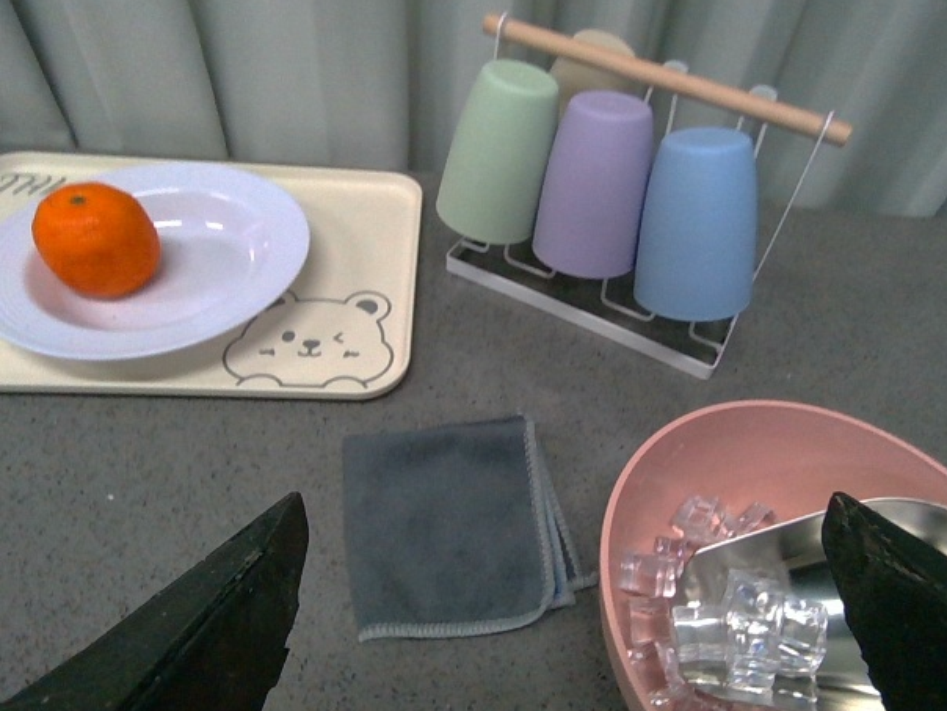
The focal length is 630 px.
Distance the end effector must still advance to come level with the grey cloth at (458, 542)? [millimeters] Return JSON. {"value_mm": 177}
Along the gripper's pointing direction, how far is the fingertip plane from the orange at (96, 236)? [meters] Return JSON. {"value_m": 0.326}
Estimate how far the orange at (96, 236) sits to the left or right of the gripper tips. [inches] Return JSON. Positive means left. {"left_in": 11.1}
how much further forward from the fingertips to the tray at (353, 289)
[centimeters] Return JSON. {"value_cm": 38.1}
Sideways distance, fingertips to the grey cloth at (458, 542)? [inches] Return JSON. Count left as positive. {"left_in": 1.3}
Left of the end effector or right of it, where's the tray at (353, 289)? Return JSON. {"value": "left"}
